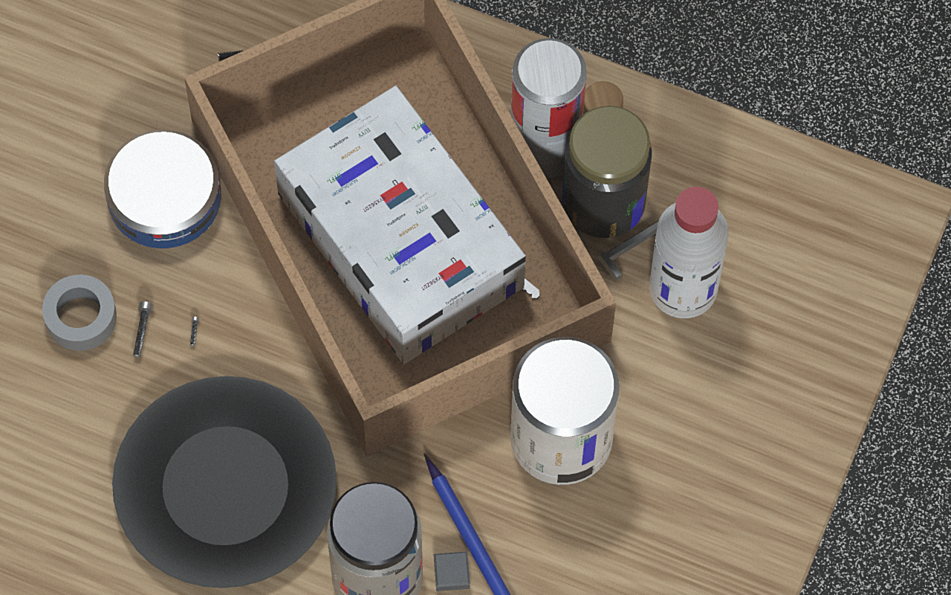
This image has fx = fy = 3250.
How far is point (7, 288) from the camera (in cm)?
239.5
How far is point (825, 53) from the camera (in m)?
3.27
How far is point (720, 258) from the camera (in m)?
2.31
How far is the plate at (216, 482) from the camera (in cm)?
232.1
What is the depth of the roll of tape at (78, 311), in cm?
242.7
